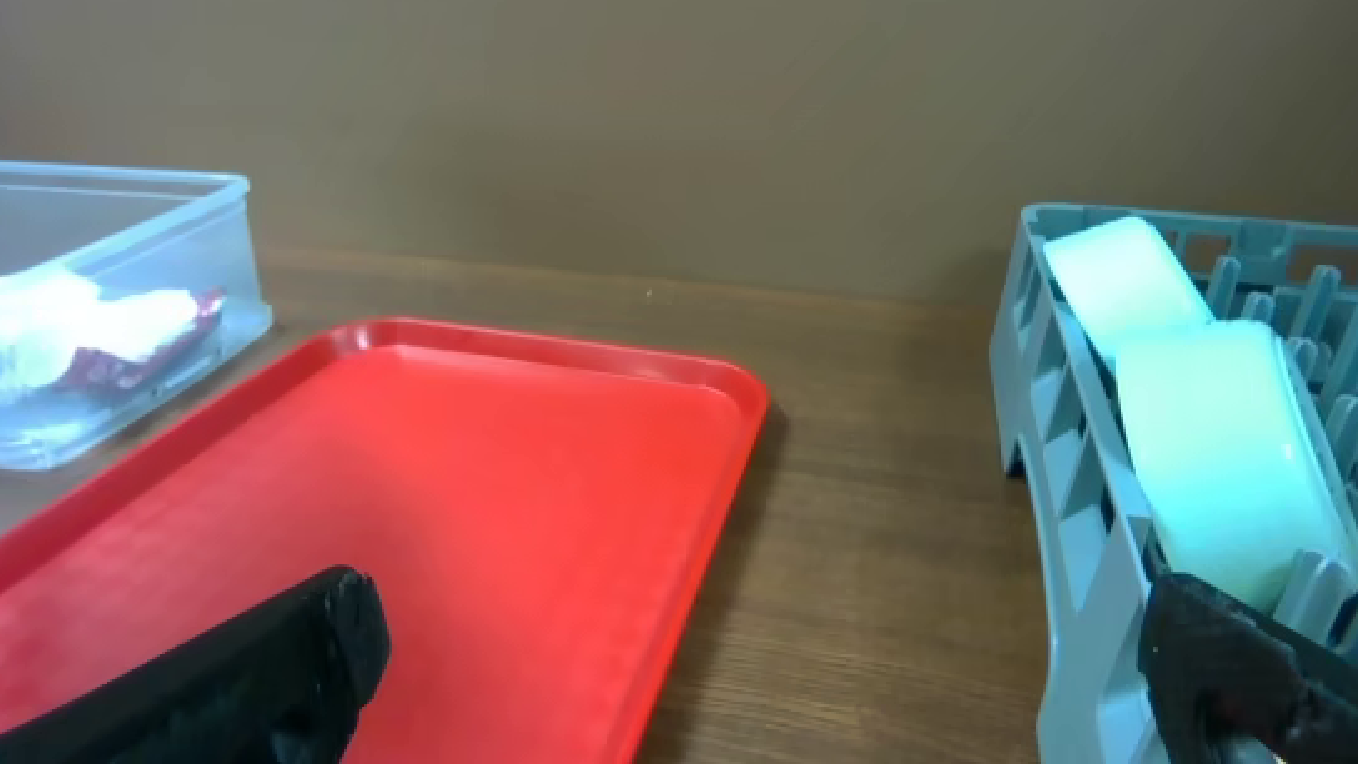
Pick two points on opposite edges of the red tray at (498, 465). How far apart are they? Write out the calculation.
Physical size ≈ 30.4 cm
Edges: (28, 523), (708, 558)
Size in pixels = sqrt((708 - 28)^2 + (558 - 523)^2) = 681 px
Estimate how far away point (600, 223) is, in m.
0.643
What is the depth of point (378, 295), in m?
0.610
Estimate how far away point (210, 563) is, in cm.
35.4
